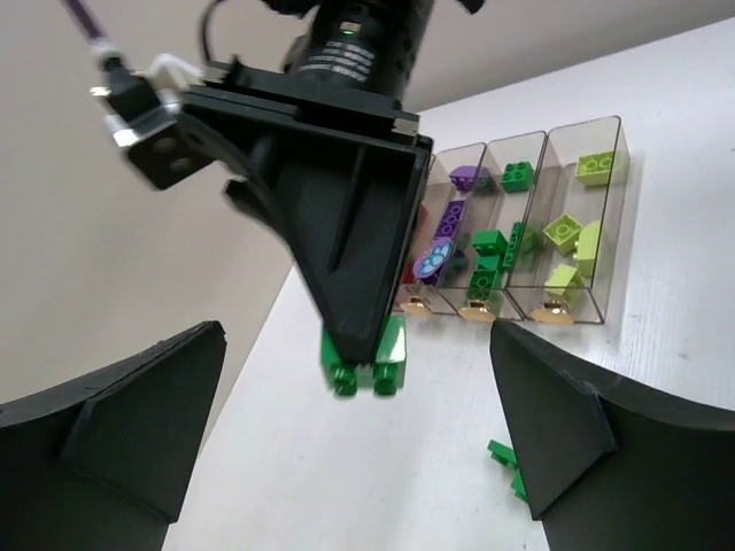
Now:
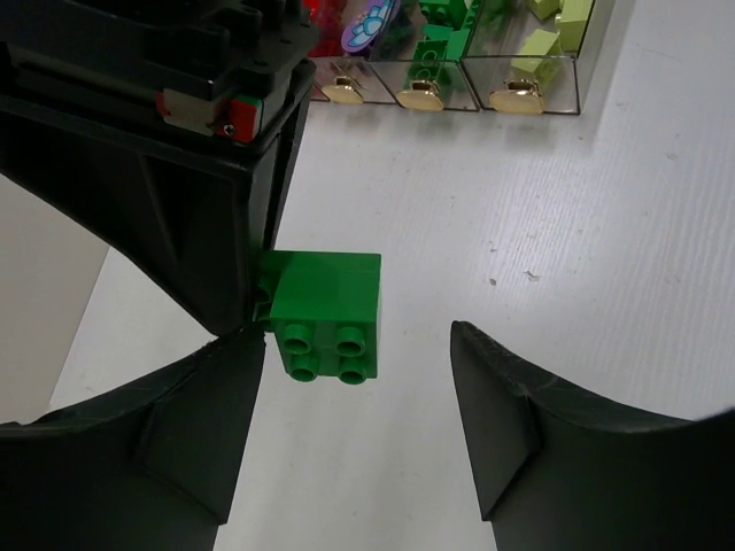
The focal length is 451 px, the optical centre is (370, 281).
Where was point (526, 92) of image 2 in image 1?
[558, 310]
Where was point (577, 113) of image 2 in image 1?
[601, 322]
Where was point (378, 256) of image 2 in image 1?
moved
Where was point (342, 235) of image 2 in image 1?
[417, 421]
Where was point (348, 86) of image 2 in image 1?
[419, 303]
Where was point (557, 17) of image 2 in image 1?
[574, 255]
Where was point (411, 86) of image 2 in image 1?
[469, 304]
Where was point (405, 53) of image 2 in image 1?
[463, 280]
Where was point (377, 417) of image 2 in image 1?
out of view
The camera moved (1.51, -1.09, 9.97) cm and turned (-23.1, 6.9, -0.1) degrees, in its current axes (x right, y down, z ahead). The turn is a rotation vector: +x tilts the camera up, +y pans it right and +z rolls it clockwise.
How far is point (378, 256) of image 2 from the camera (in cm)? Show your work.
Same point in image 1: it moved, so can't triangulate
Estimated depth ≈ 14.5 cm
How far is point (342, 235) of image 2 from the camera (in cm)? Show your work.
Same point in image 1: (417, 421)
Lens distortion: small
Corrected for the turn = (417, 421) rotated by (23.1, -6.9, 0.1) degrees = (361, 234)
Shift in x = 361 − 342 = 19 px
Pixels from centre = 361 − 370 = -9 px
Depth = (focal length × move right − pixels from centre × move ahead) ÷ shift = (451 × 1.51 − (-9) × 9.97) ÷ 19 = (681.01 − (-89.73)) ÷ 19 = 770.74 ÷ 19 = 40.6 cm
